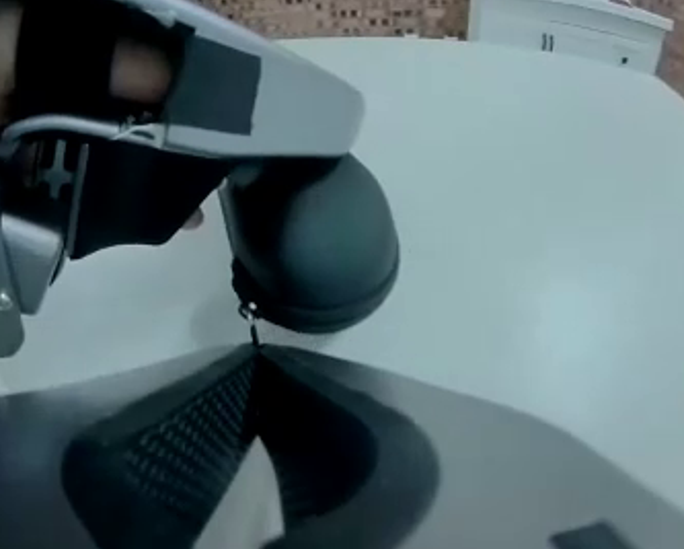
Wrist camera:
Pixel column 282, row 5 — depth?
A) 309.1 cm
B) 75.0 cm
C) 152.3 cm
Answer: C) 152.3 cm
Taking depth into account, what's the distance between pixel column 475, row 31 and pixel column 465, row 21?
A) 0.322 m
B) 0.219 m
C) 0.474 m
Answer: A) 0.322 m
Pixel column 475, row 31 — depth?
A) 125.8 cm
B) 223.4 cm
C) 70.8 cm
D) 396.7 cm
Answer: A) 125.8 cm
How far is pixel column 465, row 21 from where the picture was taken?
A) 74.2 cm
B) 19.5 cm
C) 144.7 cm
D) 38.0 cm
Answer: C) 144.7 cm
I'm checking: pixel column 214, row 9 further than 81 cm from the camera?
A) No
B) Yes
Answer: B) Yes
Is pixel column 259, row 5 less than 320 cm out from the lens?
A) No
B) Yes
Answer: B) Yes
